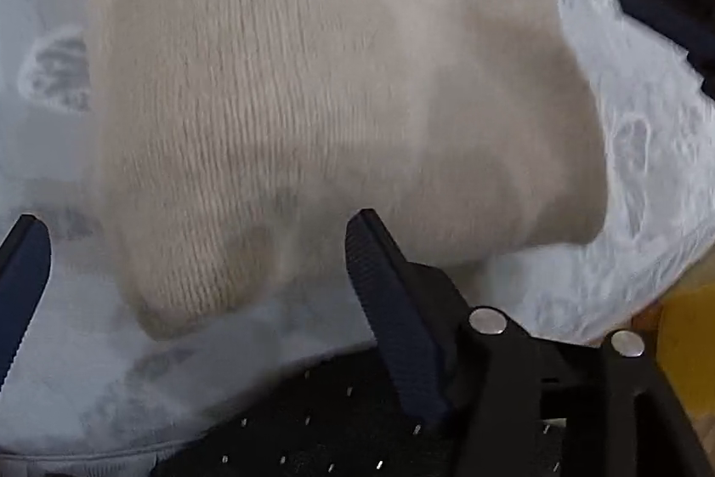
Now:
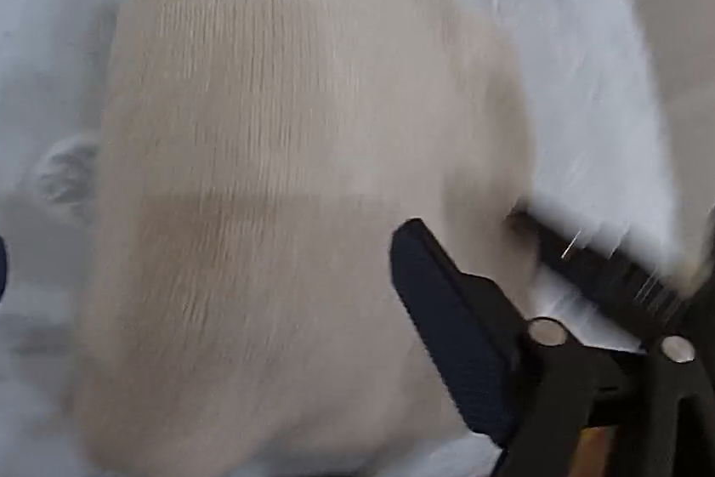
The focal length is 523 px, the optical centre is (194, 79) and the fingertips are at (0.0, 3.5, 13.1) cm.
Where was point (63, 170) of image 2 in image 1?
[48, 64]
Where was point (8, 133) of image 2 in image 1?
out of view
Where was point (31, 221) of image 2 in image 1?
[28, 115]
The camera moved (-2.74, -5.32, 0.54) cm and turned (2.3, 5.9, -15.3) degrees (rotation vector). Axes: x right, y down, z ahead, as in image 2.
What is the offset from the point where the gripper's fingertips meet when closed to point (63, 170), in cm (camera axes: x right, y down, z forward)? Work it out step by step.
In image 1: (48, 64)
Lens distortion: small
With the camera's turn undone = (48, 64) rotated by (-2.3, -5.9, 15.3) degrees = (-4, 38)
Parallax in y = 38 - 170 = -132 px
Pixels from centre = 38 - 79 = -41 px
Depth = (focal length * move down - pixels from centre * move ahead) / parallax = (523 * (-5.32) - (-41) * 0.54) / (-132) = (-2782.36 - (-22.14)) / (-132) = -2760.22 / (-132) = 20.9 cm
Right of the camera: about -5.4 cm
Down from the camera: about 3.8 cm
Offset = (right, down, depth) - fingertips = (-5.4, 3.8, 20.9) - (0.0, 3.5, 13.1) = (-5.4, 0.3, 7.8) cm
Would closing now pinch that exact spot? no
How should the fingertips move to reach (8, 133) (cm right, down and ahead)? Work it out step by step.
In image 1: out of view, so can't triangulate
Depth: about 19.6 cm
Right of the camera: about -7.4 cm
Down from the camera: about 2.1 cm
Offset = (right, down, depth) - fingertips = (-7.4, 2.1, 19.6) - (0.0, 3.5, 13.1) = (-7.4, -1.4, 6.5) cm
Would closing now pinch that exact spot? no
